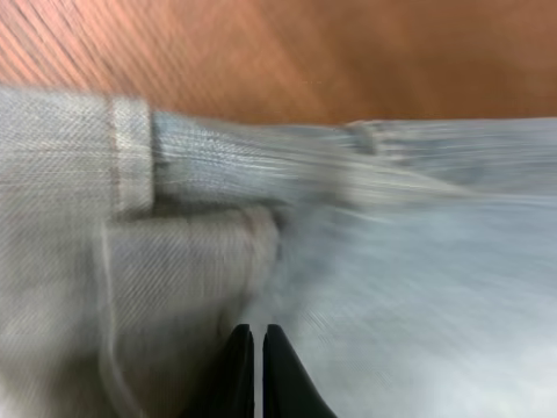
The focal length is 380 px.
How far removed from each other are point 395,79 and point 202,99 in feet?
0.231

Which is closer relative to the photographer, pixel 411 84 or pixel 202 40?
pixel 202 40

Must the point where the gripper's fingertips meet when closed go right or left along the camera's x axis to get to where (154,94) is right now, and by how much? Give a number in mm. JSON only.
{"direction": "left", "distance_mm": 31}

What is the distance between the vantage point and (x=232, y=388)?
0.063 m

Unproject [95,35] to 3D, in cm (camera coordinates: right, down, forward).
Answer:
(-5.0, -4.8, 10.1)

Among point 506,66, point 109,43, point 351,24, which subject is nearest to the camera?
point 109,43

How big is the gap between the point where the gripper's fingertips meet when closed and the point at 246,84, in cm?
7.7

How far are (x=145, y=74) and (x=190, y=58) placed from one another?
15mm

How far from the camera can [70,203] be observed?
9.5 cm

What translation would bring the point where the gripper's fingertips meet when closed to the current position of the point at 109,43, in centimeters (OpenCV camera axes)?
(-4.2, -8.0, 0.8)

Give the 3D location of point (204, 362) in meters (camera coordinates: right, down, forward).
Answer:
(-0.022, 0.046, 0.113)

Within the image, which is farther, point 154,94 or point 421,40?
point 421,40

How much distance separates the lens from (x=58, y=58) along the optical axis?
0.097m

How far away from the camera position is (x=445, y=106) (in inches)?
5.76

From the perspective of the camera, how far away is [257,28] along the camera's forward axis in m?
0.117

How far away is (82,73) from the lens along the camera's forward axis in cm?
10.0

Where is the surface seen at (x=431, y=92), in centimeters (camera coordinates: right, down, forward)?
(5.7, -4.4, 14.3)

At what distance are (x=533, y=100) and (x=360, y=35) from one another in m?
0.087

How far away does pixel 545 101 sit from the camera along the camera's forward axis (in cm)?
16.5

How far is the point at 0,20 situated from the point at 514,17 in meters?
0.177

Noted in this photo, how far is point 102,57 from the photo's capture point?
101 millimetres

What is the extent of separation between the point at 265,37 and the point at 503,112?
0.343 feet

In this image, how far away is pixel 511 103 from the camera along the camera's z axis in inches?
6.23

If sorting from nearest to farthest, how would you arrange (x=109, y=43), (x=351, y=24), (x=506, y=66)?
(x=109, y=43) < (x=351, y=24) < (x=506, y=66)
